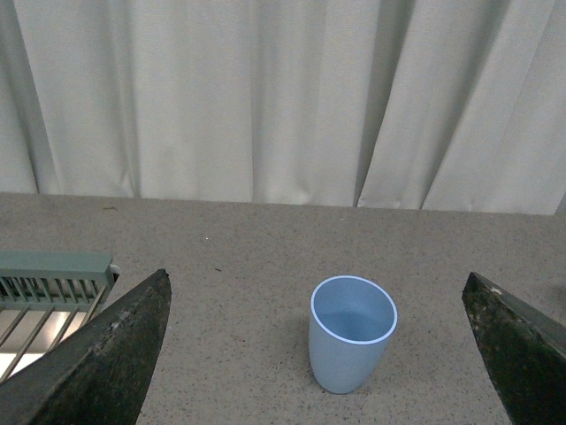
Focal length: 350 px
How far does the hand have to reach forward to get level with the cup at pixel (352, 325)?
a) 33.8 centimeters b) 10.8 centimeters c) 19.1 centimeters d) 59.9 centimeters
c
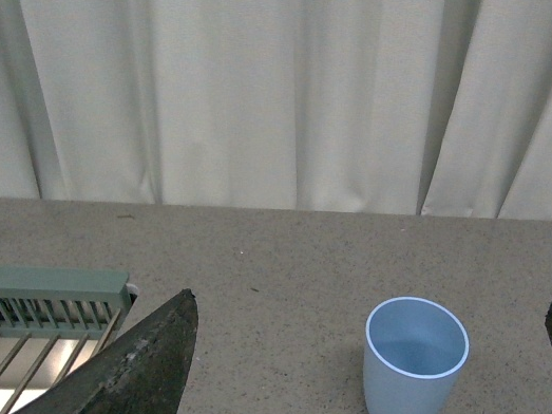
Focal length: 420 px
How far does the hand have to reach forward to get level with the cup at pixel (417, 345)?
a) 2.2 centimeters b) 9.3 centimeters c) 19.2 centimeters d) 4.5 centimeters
c
